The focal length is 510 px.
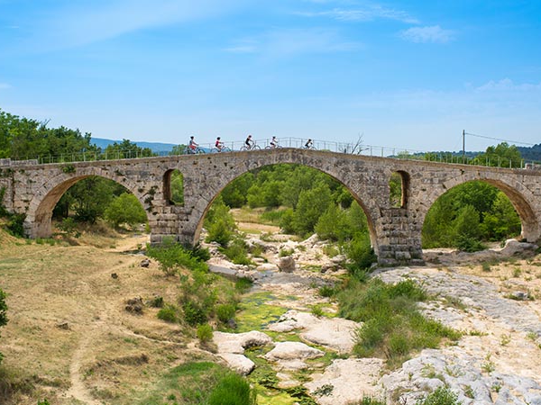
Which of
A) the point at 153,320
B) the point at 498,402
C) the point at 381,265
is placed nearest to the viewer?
the point at 498,402

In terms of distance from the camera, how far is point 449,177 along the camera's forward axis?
3174 cm

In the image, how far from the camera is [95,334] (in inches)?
655

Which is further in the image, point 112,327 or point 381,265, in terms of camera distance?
point 381,265

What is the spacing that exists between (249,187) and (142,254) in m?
47.5

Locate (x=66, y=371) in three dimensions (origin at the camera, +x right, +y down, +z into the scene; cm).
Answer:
(-548, 454, 1383)

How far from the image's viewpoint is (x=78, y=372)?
13940 mm

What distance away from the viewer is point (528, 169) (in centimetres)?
3287

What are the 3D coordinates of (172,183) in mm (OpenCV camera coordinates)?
(-12053, -2389, 63279)

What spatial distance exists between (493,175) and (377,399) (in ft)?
73.2

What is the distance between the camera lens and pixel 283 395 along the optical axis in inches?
601

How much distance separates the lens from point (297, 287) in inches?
1158

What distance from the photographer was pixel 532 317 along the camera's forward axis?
2042cm

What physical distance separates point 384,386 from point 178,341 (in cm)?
757

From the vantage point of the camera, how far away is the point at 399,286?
23.9m

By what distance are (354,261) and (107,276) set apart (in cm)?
1591

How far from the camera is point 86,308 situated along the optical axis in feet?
62.2

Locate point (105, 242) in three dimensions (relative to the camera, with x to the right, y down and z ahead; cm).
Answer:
(-1257, 305, 3910)

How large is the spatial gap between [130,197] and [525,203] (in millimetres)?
33041

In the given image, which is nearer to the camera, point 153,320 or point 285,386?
point 285,386

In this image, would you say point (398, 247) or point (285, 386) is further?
point (398, 247)

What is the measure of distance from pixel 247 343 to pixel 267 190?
50.1m

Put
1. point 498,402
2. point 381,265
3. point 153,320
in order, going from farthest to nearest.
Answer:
point 381,265 > point 153,320 > point 498,402
